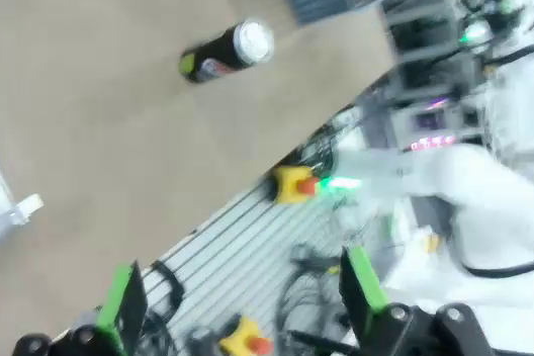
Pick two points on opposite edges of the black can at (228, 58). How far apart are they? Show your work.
Real size: about 4.9 cm
Endpoints: (219, 37), (235, 72)
Apparent size = sqrt((235 - 219)^2 + (72 - 37)^2) = 38 px
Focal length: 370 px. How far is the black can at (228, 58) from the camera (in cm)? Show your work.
Distance = focal length * real size / apparent size = 370 * 4.9 / 38 = 47.7 cm
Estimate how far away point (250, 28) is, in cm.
42.8
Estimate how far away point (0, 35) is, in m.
0.367
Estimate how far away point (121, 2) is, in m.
0.462
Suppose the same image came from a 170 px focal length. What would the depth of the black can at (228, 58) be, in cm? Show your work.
Distance = focal length * real size / apparent size = 170 * 4.9 / 38 = 21.9 cm
